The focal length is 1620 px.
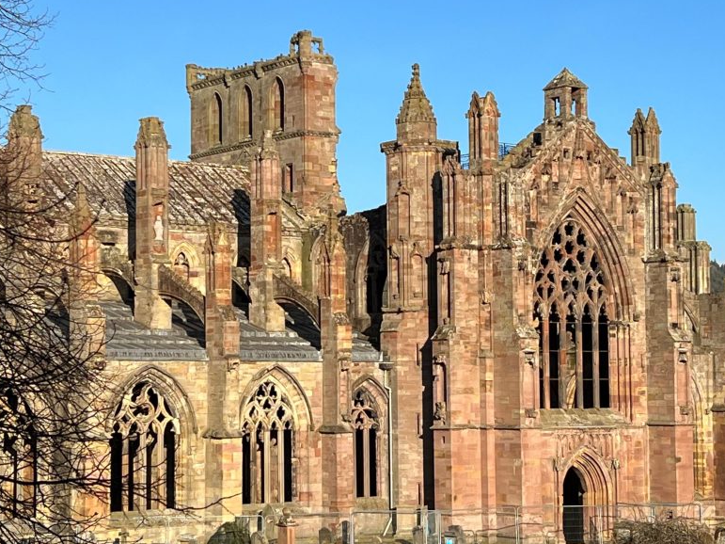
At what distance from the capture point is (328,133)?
207 feet

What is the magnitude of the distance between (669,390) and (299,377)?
43.5ft

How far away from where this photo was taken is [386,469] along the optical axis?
53.0 m

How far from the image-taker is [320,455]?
50421 mm

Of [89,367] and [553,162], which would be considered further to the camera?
[553,162]

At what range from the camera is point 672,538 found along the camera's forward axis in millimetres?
29798

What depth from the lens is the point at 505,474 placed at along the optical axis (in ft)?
168

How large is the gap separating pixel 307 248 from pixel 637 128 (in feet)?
41.5

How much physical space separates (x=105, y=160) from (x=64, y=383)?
4274 cm

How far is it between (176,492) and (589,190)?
17.6m

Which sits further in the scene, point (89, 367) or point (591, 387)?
point (591, 387)

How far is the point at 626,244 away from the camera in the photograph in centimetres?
5559

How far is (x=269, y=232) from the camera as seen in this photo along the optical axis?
53.2m

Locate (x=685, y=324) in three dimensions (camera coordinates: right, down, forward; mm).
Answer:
(11225, 1817, 56132)

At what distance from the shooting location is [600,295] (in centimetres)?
5537

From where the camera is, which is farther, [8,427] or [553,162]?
[553,162]

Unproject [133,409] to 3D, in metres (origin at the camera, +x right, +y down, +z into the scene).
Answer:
(-6.56, 3.96, 46.63)

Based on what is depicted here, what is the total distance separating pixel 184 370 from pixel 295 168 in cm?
1706

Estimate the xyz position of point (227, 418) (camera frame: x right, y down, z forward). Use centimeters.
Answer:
(-396, 428, 4743)

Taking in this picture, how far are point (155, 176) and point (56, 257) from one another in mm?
35322

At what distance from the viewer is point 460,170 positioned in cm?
5168
